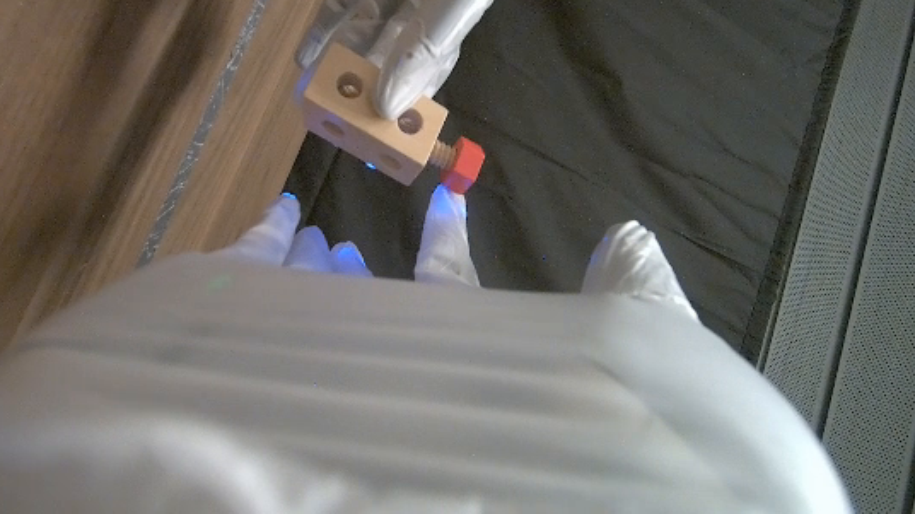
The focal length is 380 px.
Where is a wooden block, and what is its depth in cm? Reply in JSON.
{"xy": [343, 120], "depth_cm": 16.0}
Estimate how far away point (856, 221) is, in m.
1.166
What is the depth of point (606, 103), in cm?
65.8
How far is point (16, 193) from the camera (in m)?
0.186
